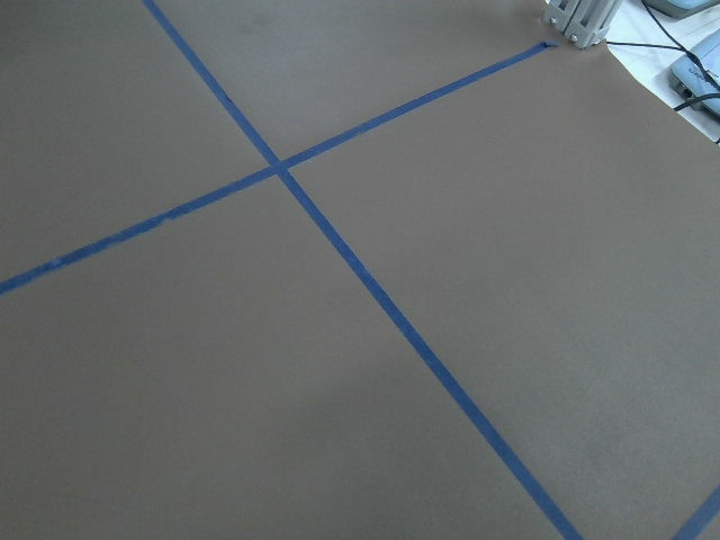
Q: Between the spot at pixel (10, 212) and the spot at pixel (186, 497), which is further from where the shot was taken? Tell me briefly.
A: The spot at pixel (10, 212), I'd say.
Q: Given the spot at pixel (314, 117) and the spot at pixel (632, 402), return the one closer to the camera. Tell me briefly.
A: The spot at pixel (632, 402) is in front.
Q: the depth at the spot at pixel (646, 424)? Tell me briefly.
A: It's about 36.9 cm away.
